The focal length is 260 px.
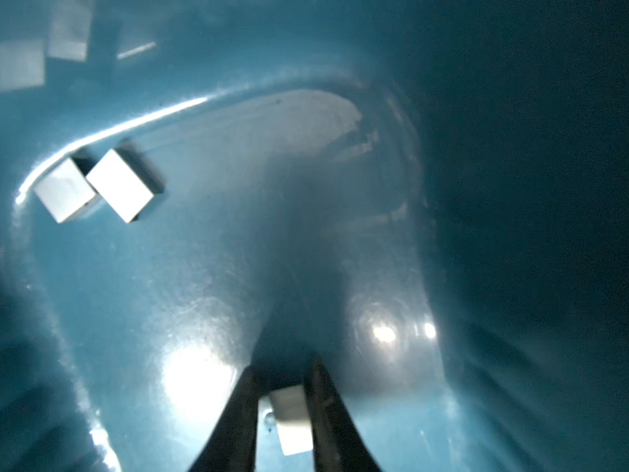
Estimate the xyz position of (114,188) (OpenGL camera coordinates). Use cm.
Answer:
(-6.0, 1.3, -7.3)

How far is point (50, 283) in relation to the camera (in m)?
0.078

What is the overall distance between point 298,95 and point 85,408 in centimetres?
12.4

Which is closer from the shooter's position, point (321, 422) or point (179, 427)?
point (321, 422)

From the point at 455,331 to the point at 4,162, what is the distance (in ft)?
0.478

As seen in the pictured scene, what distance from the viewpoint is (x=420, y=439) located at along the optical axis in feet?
0.339

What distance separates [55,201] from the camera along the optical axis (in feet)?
0.234

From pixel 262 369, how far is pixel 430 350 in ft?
0.191

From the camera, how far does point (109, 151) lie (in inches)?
2.77

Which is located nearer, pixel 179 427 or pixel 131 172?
pixel 131 172

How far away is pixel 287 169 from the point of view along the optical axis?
0.264ft

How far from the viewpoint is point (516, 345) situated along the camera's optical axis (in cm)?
7.6

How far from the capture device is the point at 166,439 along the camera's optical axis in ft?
0.307

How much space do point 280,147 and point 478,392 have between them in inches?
3.87

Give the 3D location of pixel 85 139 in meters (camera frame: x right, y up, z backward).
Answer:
(-0.068, 0.027, -0.071)

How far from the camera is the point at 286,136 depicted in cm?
7.8
